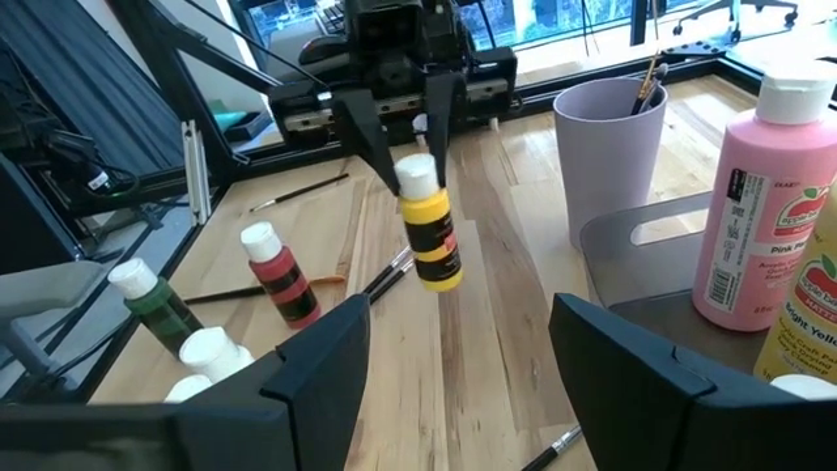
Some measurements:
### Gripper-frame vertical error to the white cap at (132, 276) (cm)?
8.8 cm down

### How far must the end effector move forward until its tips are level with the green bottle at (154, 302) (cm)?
20.0 cm

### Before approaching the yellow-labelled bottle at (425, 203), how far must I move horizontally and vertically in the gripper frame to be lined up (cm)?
1.2 cm left and 2.2 cm down

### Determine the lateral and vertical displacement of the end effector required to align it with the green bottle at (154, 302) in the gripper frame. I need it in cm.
22.9 cm left and 11.3 cm down

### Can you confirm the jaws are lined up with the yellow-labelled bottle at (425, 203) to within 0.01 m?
No

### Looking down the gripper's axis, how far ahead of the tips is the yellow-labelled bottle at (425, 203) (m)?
0.169 m

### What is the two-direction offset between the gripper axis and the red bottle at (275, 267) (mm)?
131 mm left and 86 mm down

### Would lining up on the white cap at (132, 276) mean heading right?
No

